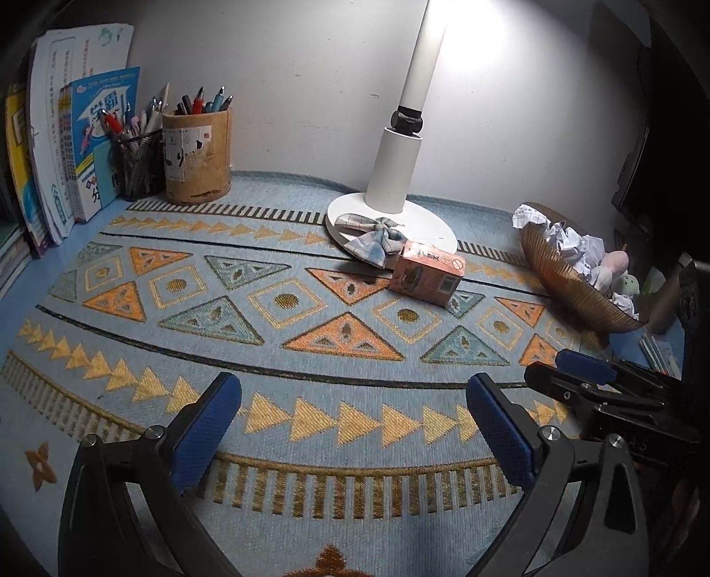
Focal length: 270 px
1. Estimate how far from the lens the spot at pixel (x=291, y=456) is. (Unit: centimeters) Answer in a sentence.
The spot at pixel (x=291, y=456) sits 12.9 centimeters from the camera.
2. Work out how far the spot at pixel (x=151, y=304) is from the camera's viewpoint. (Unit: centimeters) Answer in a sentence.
In camera coordinates, the spot at pixel (x=151, y=304) has a depth of 17.9 centimeters.
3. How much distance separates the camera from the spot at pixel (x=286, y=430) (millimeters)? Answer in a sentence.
From the lens, the spot at pixel (x=286, y=430) is about 139 millimeters away.
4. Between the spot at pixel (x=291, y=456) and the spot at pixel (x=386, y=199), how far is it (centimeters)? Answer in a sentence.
The spot at pixel (x=386, y=199) and the spot at pixel (x=291, y=456) sit about 28.2 centimeters from each other.
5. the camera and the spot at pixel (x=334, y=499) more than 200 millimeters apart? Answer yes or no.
No.
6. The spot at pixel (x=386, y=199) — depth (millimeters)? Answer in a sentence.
The distance between the lens and the spot at pixel (x=386, y=199) is 309 millimeters.
